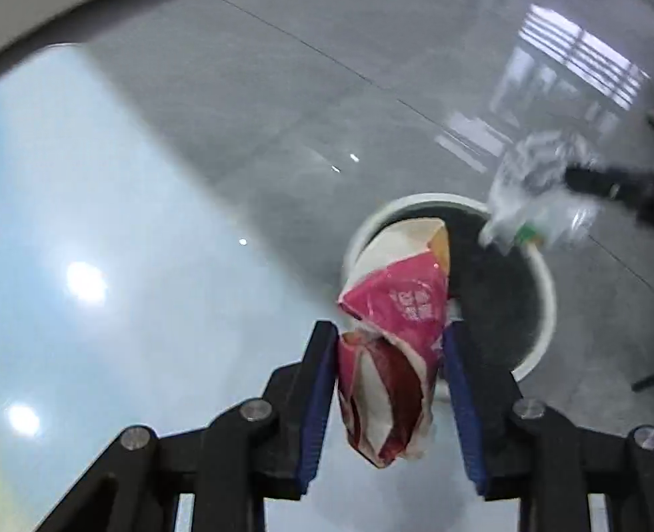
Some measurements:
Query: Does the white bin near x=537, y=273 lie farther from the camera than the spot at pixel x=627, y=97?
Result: No
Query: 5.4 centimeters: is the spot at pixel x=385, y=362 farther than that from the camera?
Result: Yes
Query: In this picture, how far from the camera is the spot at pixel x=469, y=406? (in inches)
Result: I'd say 3.3 inches.
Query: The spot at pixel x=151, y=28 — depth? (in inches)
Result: Roughly 42.0 inches.
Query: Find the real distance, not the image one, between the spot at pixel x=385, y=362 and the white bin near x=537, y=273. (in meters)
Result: I get 0.426 meters.
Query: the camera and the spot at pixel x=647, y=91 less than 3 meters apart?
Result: Yes
